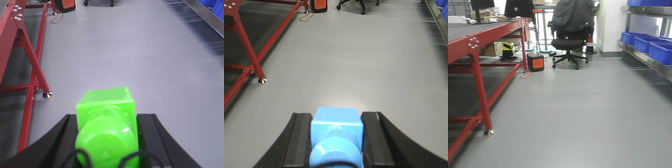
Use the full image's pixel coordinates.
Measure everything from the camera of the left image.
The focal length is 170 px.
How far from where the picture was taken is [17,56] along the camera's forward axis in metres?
1.784

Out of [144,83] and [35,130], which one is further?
[144,83]

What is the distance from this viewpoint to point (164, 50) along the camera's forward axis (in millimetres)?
1878

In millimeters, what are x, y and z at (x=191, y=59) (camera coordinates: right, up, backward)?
(855, 170, -1779)

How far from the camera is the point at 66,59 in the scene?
1757mm

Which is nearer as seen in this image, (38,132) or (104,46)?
(38,132)

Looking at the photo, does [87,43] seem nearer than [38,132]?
No

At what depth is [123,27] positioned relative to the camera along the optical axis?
217.1 centimetres

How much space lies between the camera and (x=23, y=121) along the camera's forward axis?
3.741 ft

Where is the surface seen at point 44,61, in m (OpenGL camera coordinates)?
(-0.624, 0.152, -1.736)

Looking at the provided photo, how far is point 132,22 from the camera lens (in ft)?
7.412

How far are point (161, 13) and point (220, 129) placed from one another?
1709 mm

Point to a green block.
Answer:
(105, 105)

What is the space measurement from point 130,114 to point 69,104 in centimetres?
135.0

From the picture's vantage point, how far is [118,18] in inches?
91.25

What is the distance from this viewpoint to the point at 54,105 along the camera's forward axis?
54.61 inches

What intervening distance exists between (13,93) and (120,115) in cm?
158.0

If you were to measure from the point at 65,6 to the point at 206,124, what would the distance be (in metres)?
2.097
